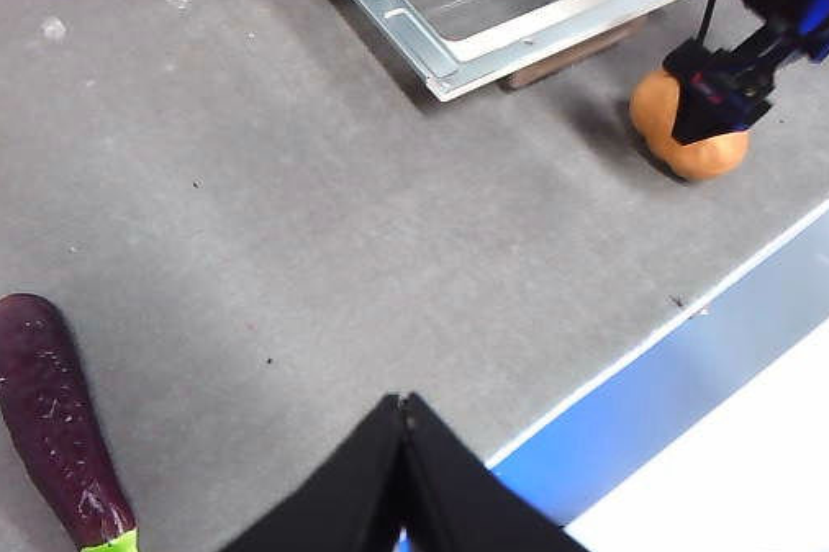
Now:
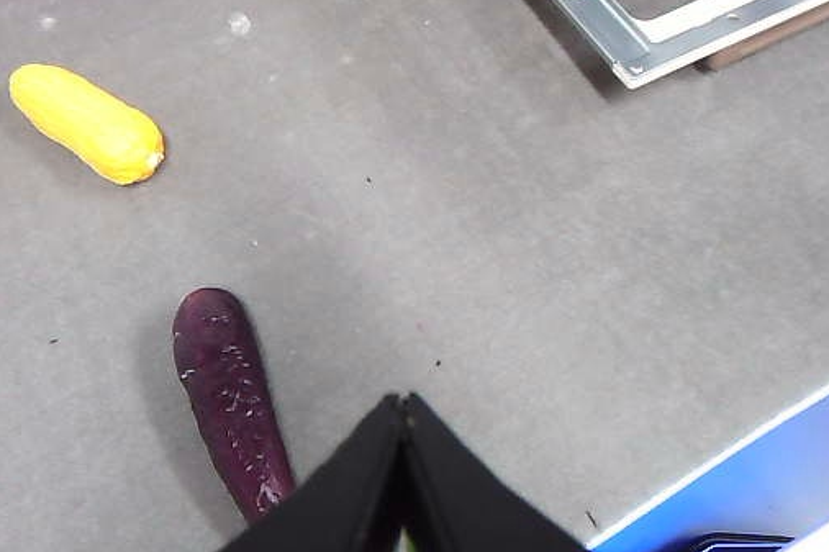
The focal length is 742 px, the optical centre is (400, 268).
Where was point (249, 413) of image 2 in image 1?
[69, 419]
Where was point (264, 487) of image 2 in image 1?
[87, 493]
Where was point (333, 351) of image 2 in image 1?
[160, 355]
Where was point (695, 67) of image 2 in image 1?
[498, 86]
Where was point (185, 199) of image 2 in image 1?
out of view
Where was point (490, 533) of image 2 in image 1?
on the gripper
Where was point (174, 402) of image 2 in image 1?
out of view
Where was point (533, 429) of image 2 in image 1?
hidden
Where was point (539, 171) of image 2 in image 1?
[363, 177]
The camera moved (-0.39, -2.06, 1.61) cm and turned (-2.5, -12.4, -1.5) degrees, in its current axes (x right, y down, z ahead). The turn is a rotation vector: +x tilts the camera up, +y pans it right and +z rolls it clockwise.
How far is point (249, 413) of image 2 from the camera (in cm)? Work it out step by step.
In image 1: (69, 419)
Lens distortion: small
Without the rotation = (69, 419) rotated by (2.5, 12.4, 1.5) degrees = (246, 370)
Shift in y = 370 - 413 = -43 px
Pixels from centre = 370 - 268 = 102 px
Depth = (focal length · move down - pixels from centre · move ahead) / shift = (742 · (-2.06) - 102 · 1.61) / (-43) = (-1528.52 - 164.22) / (-43) = -1692.74 / (-43) = 39.4 cm
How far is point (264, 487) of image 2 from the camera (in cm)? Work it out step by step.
In image 1: (87, 493)
Lens distortion: small
Without the rotation = (87, 493) rotated by (2.5, 12.4, 1.5) degrees = (260, 439)
Shift in y = 439 - 487 = -48 px
Pixels from centre = 439 - 268 = 171 px
Depth = (focal length · move down - pixels from centre · move ahead) / shift = (742 · (-2.06) - 171 · 1.61) / (-48) = (-1528.52 - 275.31) / (-48) = -1803.83 / (-48) = 37.6 cm
